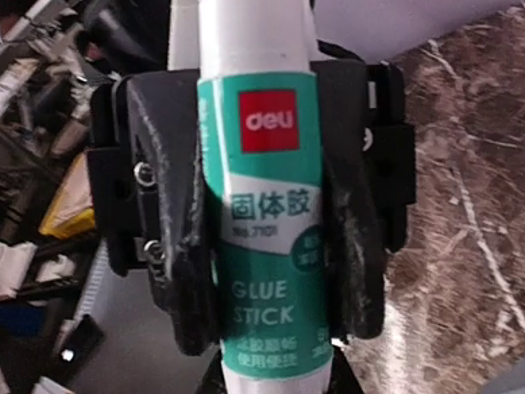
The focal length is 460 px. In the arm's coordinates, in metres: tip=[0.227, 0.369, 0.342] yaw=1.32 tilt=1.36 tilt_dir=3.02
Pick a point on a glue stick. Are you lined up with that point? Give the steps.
Glue stick: pixel (263, 131)
Spot straight below the gripper: below the image
Gap right in the image ≈ 0.028 m
Gap up in the image ≈ 0.014 m
Image right, in the arm's axes = (cos(yaw), sin(yaw)) = (cos(1.32), sin(1.32)) = (0.248, 0.969)
Image up, in the arm's axes = (-sin(yaw), cos(yaw)) = (-0.969, 0.248)
Move = gap right * image right + gap up * image up = 0.028 * (0.248, 0.969) + 0.014 * (-0.969, 0.248) = (-0.007, 0.031) m
Target = tip + move = (0.227, 0.369) + (-0.007, 0.031) = (0.220, 0.400) m
Length of the move = sqrt((-0.007)^2 + 0.031^2) = 0.032 m
Lined up (within 0.02 m)? 0.032 >= 0.02, so no
